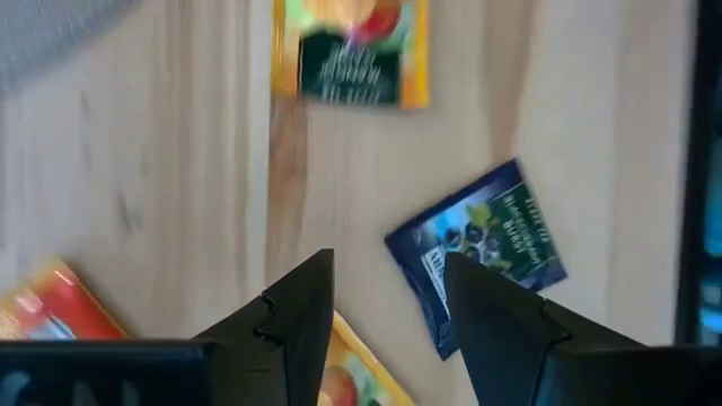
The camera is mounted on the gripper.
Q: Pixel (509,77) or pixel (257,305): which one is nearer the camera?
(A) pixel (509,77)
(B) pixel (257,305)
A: (B)
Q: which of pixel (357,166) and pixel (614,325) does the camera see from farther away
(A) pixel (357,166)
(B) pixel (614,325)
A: (B)
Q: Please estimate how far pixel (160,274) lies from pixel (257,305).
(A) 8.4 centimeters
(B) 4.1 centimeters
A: (A)
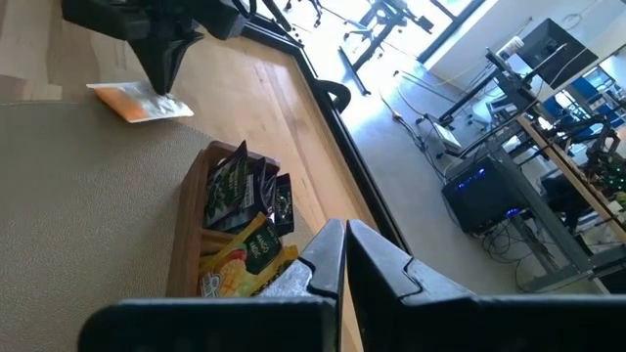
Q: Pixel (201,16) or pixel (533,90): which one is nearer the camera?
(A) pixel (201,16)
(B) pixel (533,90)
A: (A)
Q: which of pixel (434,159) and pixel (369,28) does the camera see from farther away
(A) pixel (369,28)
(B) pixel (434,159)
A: (A)
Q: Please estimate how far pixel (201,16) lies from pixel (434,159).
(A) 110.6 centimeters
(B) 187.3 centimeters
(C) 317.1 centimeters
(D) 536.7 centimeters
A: (C)
